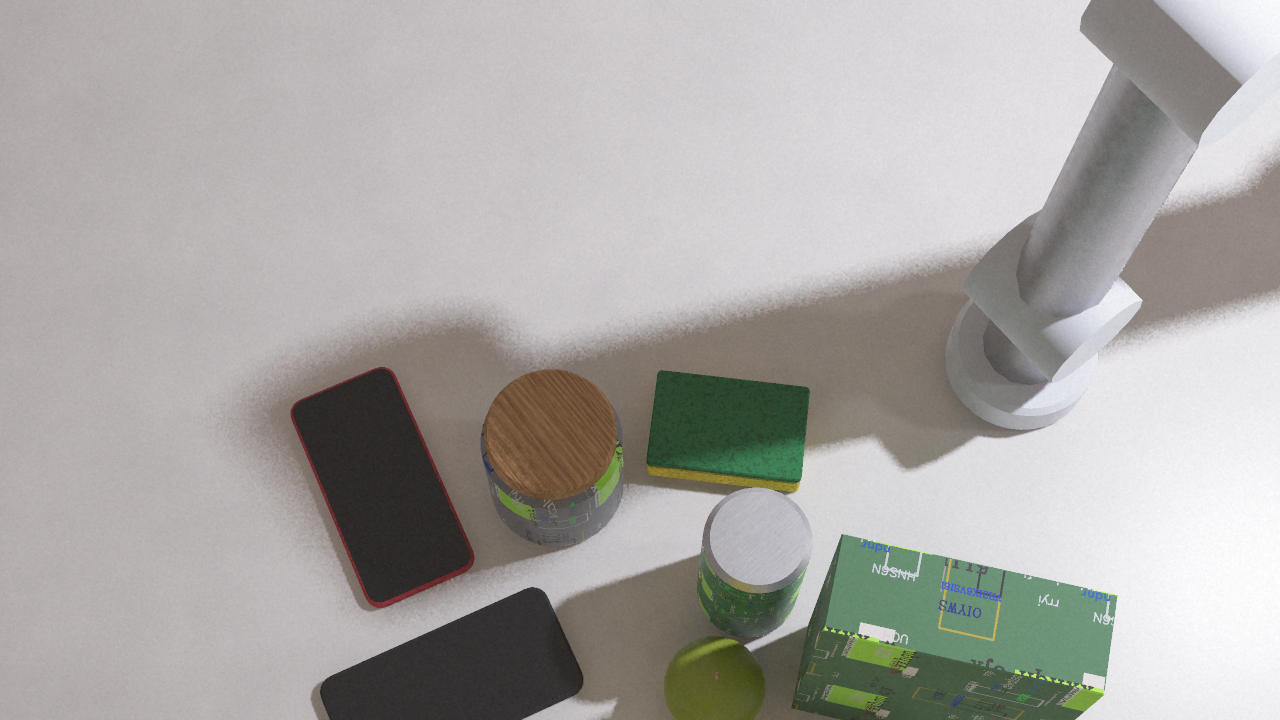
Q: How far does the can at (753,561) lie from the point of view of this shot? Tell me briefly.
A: About 108.8 centimetres.
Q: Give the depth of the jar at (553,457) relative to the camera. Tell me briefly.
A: 112.4 centimetres or so.
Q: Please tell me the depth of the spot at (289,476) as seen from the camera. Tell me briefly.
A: About 123.5 centimetres.
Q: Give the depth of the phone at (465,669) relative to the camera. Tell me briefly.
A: Looks like 117.8 centimetres.
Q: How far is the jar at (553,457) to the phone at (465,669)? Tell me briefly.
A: Best guess: 16.1 centimetres.
